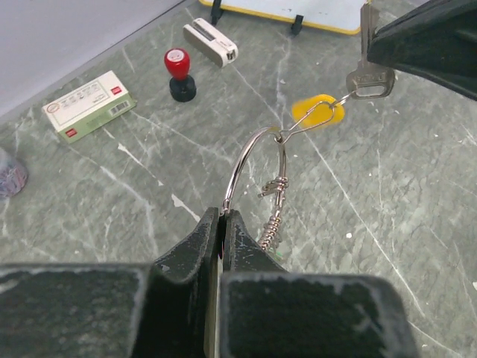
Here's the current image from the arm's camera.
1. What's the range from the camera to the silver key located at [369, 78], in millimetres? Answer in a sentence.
Measured from the camera, the silver key located at [369, 78] is 161 mm away.
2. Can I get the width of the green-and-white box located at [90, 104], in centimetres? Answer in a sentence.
The estimated width of the green-and-white box located at [90, 104] is 6.3 cm.
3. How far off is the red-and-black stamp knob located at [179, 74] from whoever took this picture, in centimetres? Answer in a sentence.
The red-and-black stamp knob located at [179, 74] sits 41.3 cm from the camera.
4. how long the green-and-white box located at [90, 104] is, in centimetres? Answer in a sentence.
The longest measurement of the green-and-white box located at [90, 104] is around 11.0 cm.
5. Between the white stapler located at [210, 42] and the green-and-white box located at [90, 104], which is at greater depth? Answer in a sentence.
Between the white stapler located at [210, 42] and the green-and-white box located at [90, 104], the more distant from the lens is the white stapler.
